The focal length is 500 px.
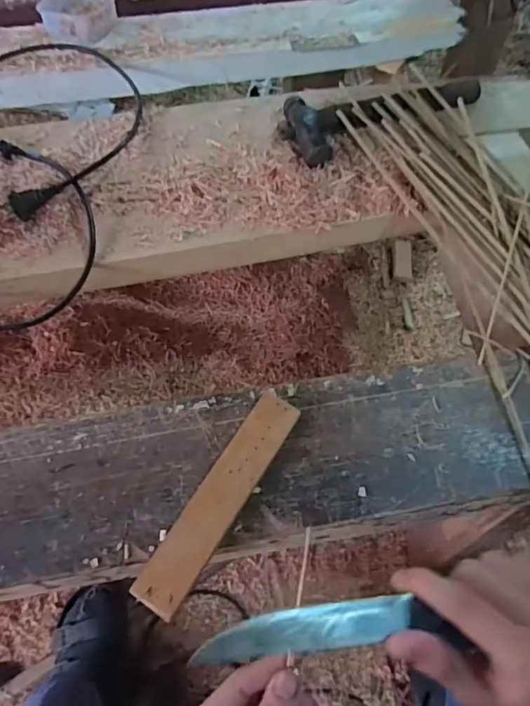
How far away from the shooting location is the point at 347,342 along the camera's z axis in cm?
100.0

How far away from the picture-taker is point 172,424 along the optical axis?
1.392 feet

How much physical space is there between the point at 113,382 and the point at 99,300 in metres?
0.184

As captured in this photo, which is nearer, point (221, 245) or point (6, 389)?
point (221, 245)

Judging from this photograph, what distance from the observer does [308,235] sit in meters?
0.570

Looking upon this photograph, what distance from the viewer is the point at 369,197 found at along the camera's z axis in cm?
57.1

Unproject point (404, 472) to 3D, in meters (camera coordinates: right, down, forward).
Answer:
(0.112, 0.096, 0.401)

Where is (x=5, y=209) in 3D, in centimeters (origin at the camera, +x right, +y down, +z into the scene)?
(-29.2, -16.2, 56.0)

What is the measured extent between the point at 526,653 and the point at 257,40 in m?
0.799

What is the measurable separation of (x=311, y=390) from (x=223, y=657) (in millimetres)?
237

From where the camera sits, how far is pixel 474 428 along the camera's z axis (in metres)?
0.423

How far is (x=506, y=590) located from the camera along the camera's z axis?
0.271 metres

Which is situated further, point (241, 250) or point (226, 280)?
point (226, 280)

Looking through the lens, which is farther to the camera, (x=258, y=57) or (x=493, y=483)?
(x=258, y=57)

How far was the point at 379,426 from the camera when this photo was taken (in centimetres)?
42.2

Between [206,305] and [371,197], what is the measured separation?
51.9cm

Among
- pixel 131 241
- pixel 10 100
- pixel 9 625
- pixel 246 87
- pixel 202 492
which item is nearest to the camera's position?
pixel 202 492

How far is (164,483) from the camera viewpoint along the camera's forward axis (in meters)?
0.397

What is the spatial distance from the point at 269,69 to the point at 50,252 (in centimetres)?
44.5

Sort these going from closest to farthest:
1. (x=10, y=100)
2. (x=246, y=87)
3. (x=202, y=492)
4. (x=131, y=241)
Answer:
(x=202, y=492)
(x=131, y=241)
(x=10, y=100)
(x=246, y=87)

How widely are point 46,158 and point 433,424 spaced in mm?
529

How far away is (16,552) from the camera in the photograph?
14.57 inches

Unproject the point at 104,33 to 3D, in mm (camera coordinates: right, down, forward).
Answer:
(-235, -468, 729)
